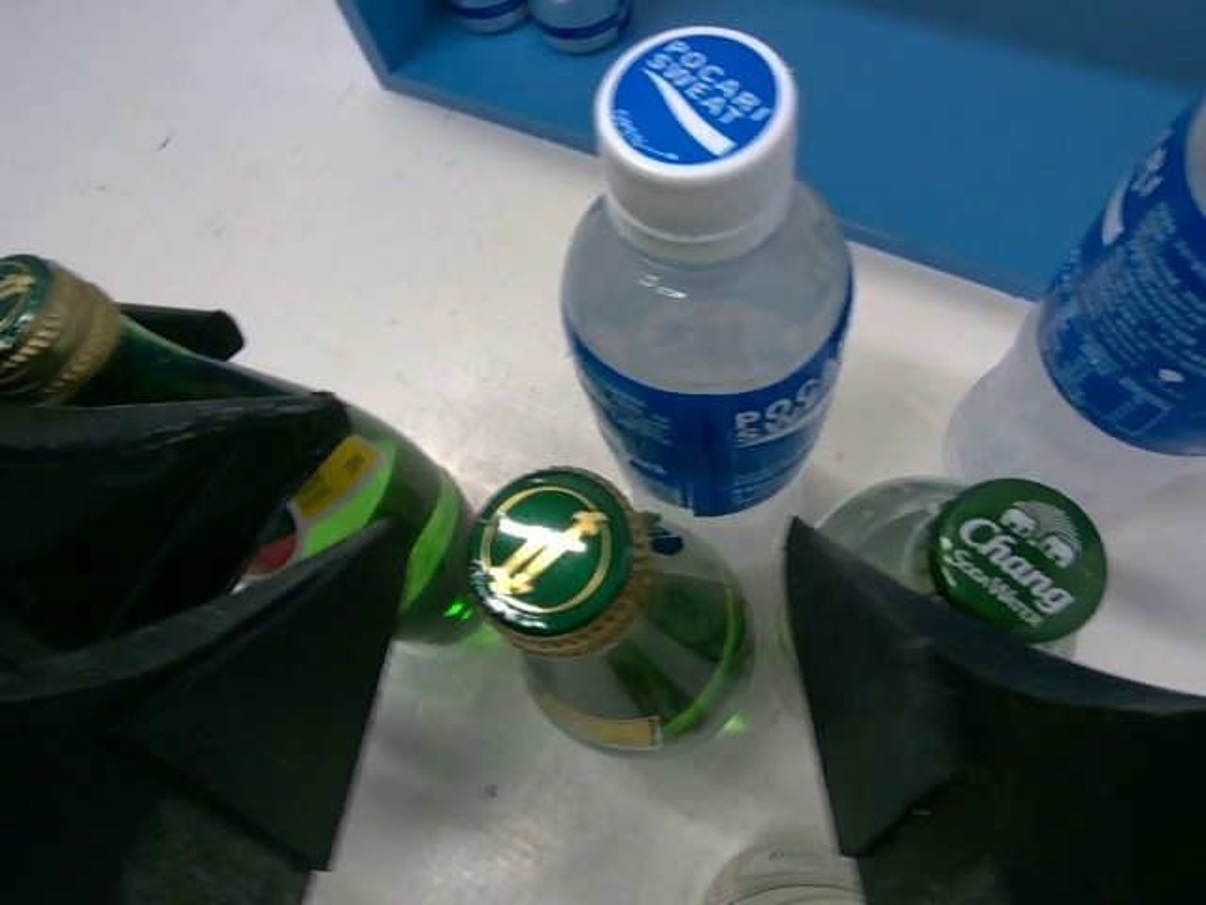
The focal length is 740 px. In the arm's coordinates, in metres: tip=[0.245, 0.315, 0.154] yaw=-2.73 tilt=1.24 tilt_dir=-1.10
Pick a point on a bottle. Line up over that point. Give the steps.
Bottle: pixel (622, 608)
Where the gripper would land: (592, 540)
Error right in the picture: about 0.012 m
Error up in the picture: about -0.020 m
Picture right, in the arm's axes = (cos(yaw), sin(yaw)) = (cos(-2.73), sin(-2.73)) = (-0.916, -0.400)
Picture up, in the arm's axes = (-sin(yaw), cos(yaw)) = (0.400, -0.916)
Move = error right * picture right + error up * picture up = 0.012 * (-0.916, -0.400) + (-0.020) * (0.400, -0.916) = (-0.019, 0.014) m
Goal = tip + move = (0.245, 0.315) + (-0.019, 0.014) = (0.226, 0.329) m
Distance to move = sqrt((-0.019)^2 + 0.014^2) = 0.024 m
Lined up before moving (within 0.02 m)? 0.024 >= 0.02, so no
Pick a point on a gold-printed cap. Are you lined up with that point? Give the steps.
Gold-printed cap: pixel (61, 325)
Where the gripper would land: (592, 540)
Error right in the picture: about -0.090 m
Error up in the picture: about 0.032 m
Picture right, in the arm's axes = (cos(yaw), sin(yaw)) = (cos(-2.73), sin(-2.73)) = (-0.916, -0.400)
Picture up, in the arm's axes = (-sin(yaw), cos(yaw)) = (0.400, -0.916)
Move = error right * picture right + error up * picture up = -0.090 * (-0.916, -0.400) + 0.032 * (0.400, -0.916) = (0.095, 0.007) m
Goal = tip + move = (0.245, 0.315) + (0.095, 0.007) = (0.340, 0.322) m
Distance to move = sqrt(0.095^2 + 0.007^2) = 0.095 m
Lined up (within 0.02 m)? 0.095 >= 0.02, so no
